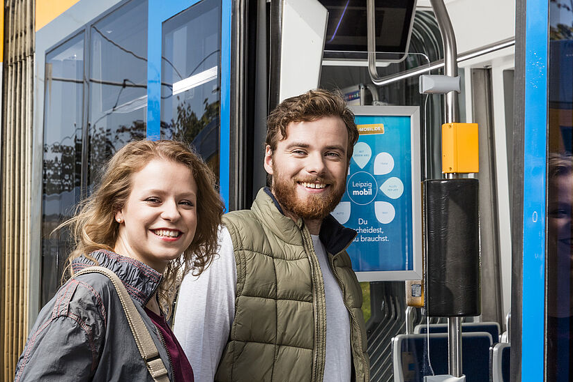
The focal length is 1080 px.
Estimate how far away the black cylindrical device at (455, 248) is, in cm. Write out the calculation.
Endpoints: (451, 178), (452, 317)
Physical span ≈ 33.6 cm
Span in the image = √((452 - 451)² + (317 - 178)²) = 139 px
Depth = focal length × physical span / span in the image = 1080 × 33.6 / 139 = 261.1 cm
